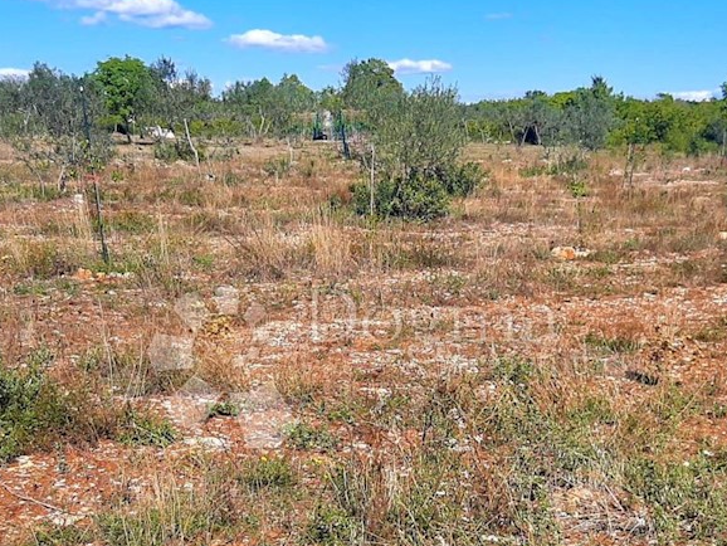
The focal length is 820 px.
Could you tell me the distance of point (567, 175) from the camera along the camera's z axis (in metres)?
22.1

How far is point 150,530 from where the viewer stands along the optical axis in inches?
142

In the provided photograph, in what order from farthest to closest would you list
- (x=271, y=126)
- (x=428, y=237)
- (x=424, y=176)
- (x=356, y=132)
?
1. (x=271, y=126)
2. (x=356, y=132)
3. (x=424, y=176)
4. (x=428, y=237)

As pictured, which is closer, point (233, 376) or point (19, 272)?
point (233, 376)

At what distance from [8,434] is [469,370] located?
324cm

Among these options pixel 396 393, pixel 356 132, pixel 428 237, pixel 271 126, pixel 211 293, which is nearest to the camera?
pixel 396 393

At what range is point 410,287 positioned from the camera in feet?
30.8

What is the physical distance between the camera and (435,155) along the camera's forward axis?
49.9 ft

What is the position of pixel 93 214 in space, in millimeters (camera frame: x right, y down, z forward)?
(-4284, -892, 13326)

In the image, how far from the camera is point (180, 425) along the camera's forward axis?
524cm

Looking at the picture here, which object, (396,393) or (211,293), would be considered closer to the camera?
(396,393)

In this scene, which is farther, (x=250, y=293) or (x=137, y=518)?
(x=250, y=293)

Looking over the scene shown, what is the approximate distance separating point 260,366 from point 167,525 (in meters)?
2.83

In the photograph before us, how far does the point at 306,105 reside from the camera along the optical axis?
36407 millimetres

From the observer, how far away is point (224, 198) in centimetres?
1595

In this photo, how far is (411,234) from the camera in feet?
40.7

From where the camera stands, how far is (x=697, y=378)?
6.33 meters

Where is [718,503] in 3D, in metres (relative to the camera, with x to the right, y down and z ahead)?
(1.80, 1.17, 3.99)

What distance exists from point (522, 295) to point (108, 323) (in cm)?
450

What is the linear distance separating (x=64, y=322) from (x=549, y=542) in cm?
543

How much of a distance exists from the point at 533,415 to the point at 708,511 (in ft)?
4.54

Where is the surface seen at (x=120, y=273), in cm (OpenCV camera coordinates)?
(-285, 3, 975)

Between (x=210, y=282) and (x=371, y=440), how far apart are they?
16.7 ft
